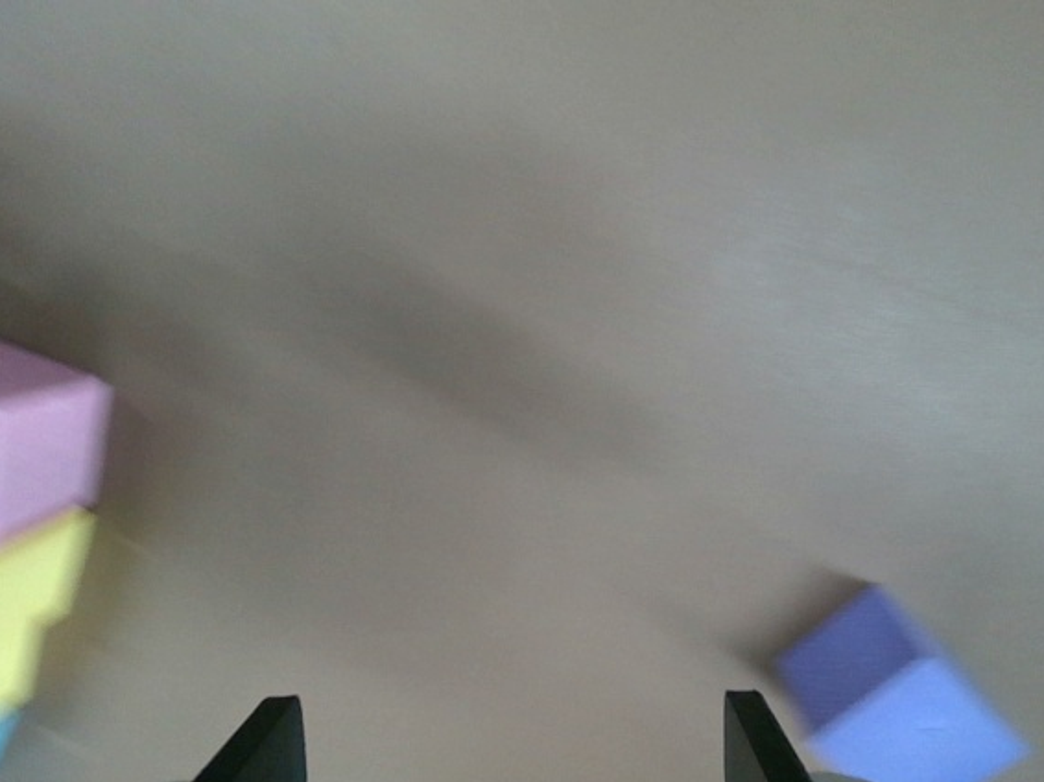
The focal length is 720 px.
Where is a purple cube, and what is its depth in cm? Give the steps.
Location: (895, 718)
Endpoints: (832, 766), (952, 662)
Apparent span = sqrt((952 - 832)^2 + (766 - 662)^2) = 159 px
True span ≈ 6.3 cm
Distance from the camera = focal length * true span / apparent span = 720 * 6.3 / 159 = 28.5 cm
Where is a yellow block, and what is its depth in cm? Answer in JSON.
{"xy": [23, 585], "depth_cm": 33.5}
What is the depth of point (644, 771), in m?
0.363
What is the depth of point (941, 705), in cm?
27.5
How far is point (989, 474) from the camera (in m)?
0.305
